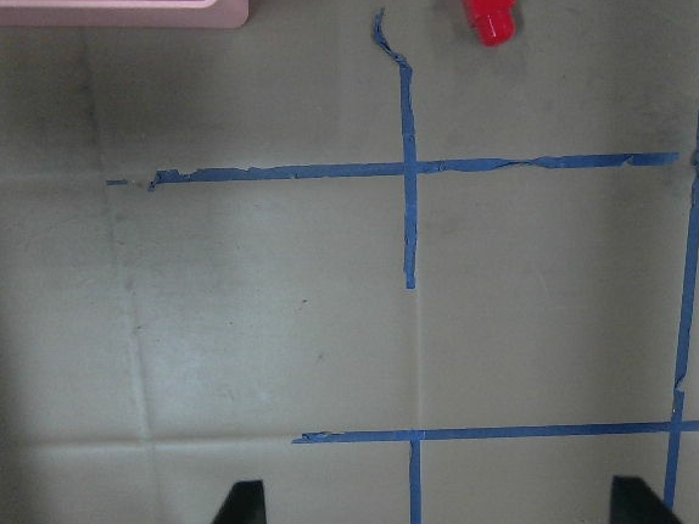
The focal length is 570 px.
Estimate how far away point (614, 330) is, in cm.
49.6
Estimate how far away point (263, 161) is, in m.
0.463
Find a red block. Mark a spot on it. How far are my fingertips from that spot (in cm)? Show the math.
Where the fingertips would meet: at (433, 491), depth ≈ 16.0 cm
Red block: at (488, 16), depth ≈ 41.1 cm
Forward = object depth - fingertip depth = 41.1 - 16.0 = 25.1 cm
Right of the fingertips ≈ 5.8 cm
Down from the fingertips ≈ -25.5 cm
Distance = √(forward² + right² + down²) = √(25.1² + 5.8² + (-25.5)²) = 36.2 cm
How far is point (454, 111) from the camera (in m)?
0.454
